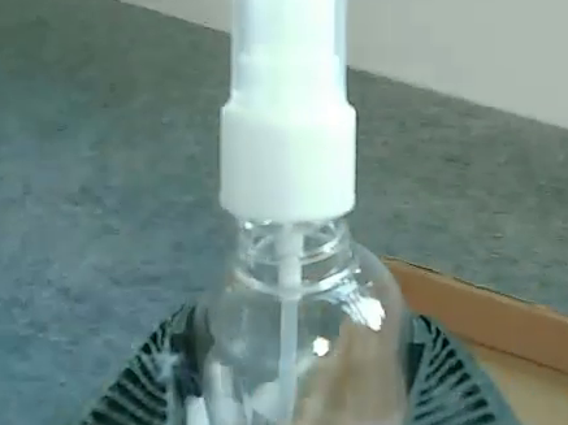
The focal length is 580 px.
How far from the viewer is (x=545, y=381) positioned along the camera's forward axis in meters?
0.28

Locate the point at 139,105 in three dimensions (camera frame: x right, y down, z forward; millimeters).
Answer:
(-103, -77, 430)

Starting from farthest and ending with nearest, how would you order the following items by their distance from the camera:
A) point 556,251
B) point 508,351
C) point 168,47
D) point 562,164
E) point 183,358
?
point 168,47, point 562,164, point 556,251, point 508,351, point 183,358

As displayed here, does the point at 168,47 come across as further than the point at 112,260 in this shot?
Yes

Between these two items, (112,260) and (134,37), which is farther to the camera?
(134,37)

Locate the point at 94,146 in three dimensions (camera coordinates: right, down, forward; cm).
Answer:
(-12.7, -4.5, 40.4)

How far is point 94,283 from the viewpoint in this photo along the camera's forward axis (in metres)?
0.33

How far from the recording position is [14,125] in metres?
0.42

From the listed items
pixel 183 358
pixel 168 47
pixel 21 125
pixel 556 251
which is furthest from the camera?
pixel 168 47

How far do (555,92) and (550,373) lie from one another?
0.674 ft

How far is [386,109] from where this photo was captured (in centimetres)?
42.3

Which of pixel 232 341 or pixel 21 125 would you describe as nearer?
pixel 232 341

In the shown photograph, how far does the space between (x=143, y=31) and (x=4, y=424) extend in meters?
0.33

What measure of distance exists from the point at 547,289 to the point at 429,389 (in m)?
0.25

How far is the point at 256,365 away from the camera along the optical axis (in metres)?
0.11

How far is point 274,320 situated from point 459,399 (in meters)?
0.03

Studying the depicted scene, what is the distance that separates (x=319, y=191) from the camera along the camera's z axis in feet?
0.32

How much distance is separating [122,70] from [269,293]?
0.39m

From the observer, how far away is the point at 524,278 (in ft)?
1.06

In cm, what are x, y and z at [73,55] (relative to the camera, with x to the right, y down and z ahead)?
(-16.4, -12.3, 47.3)

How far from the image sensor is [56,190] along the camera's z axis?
1.239 feet

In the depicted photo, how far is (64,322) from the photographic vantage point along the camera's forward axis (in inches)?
12.41

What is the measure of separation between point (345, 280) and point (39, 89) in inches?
15.81
